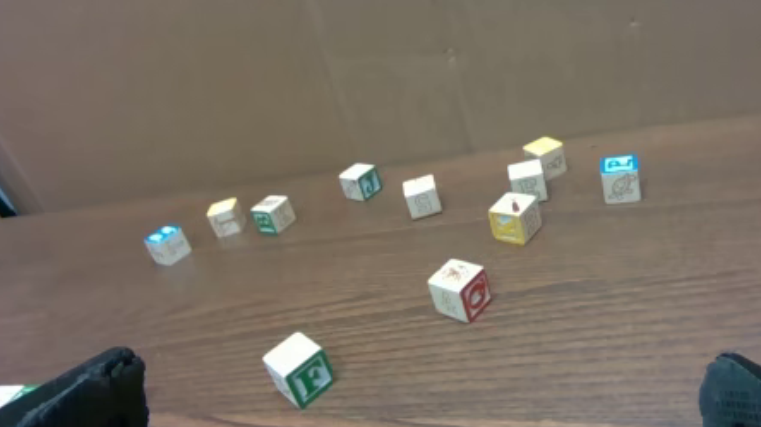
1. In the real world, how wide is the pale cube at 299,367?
To grasp the pale cube at 299,367, the gripper must open about 1.5 inches.
